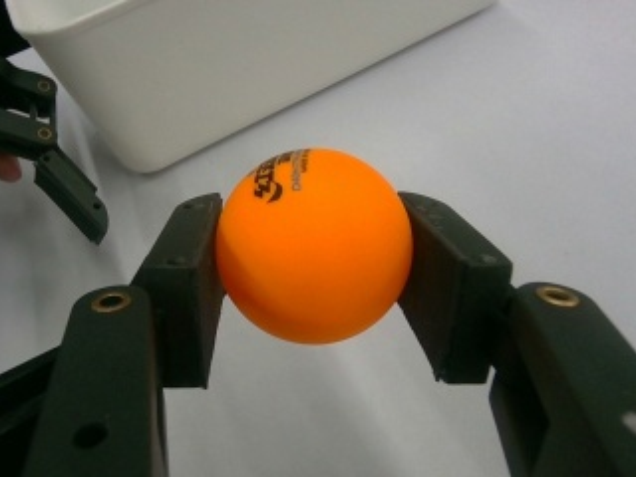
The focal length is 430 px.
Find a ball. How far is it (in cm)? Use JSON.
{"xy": [313, 245], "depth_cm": 8.2}
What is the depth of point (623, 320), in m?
0.159
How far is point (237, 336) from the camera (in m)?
0.183
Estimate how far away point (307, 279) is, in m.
0.083
